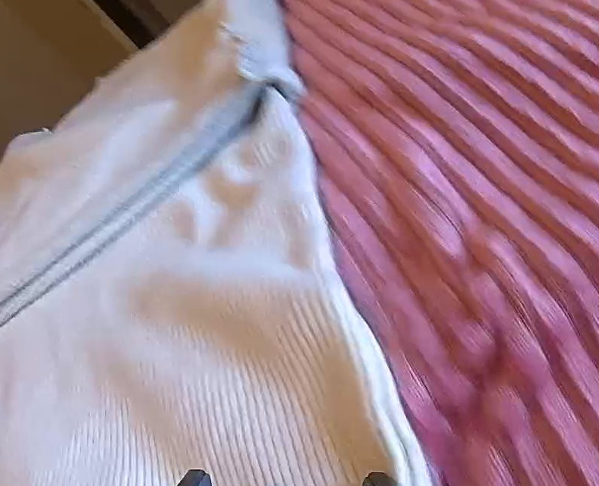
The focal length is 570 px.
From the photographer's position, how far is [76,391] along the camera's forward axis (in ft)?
0.839

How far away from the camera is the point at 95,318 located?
0.283 m

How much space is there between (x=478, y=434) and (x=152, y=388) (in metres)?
0.142

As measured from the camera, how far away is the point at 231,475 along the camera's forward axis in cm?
18.3

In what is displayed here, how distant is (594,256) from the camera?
15.3 centimetres

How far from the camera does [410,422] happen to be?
15.3cm

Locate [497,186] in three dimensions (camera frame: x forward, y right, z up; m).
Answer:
(0.193, 0.070, 0.022)

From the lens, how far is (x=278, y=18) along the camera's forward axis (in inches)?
14.22

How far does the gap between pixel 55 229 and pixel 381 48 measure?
0.237 metres

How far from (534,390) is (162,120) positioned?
0.299 meters

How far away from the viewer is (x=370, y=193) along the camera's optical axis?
230 millimetres

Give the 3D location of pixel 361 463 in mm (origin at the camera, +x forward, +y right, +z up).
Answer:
(155, 18, -64)

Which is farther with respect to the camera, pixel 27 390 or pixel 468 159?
pixel 27 390

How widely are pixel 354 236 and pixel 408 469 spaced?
0.100m

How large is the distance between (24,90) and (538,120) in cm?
188.5

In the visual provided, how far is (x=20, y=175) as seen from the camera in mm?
453

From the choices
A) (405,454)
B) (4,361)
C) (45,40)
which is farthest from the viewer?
(45,40)

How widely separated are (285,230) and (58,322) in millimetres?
154

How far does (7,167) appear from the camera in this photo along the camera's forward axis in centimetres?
48.4

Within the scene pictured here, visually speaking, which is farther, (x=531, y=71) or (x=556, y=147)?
(x=531, y=71)

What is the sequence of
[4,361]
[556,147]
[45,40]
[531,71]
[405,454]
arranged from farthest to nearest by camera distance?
[45,40]
[4,361]
[531,71]
[556,147]
[405,454]

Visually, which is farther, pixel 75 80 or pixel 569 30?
pixel 75 80

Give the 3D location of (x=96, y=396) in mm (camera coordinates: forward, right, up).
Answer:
(246, -96, -69)
